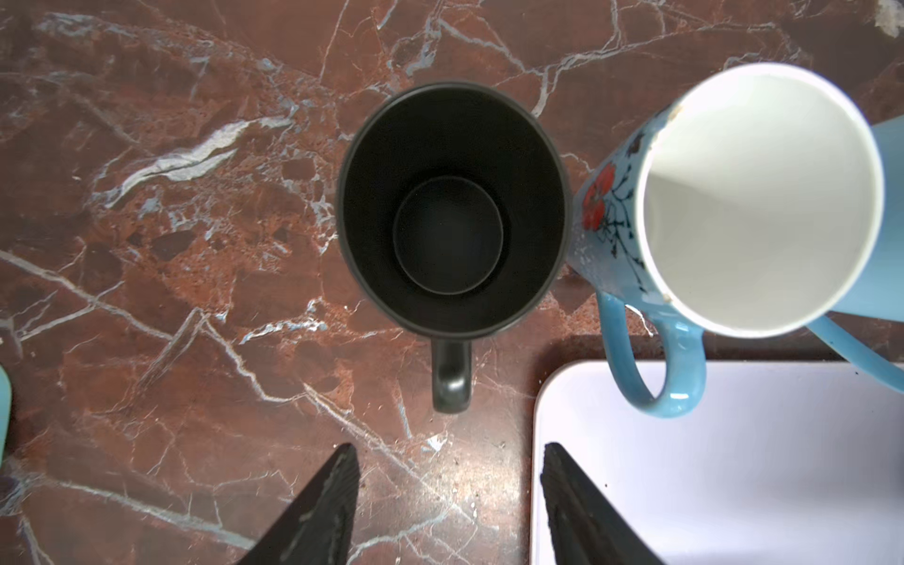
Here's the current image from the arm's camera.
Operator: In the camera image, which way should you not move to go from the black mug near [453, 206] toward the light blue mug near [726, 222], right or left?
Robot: left
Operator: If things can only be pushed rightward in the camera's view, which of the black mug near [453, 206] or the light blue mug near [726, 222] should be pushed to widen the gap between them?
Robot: the light blue mug
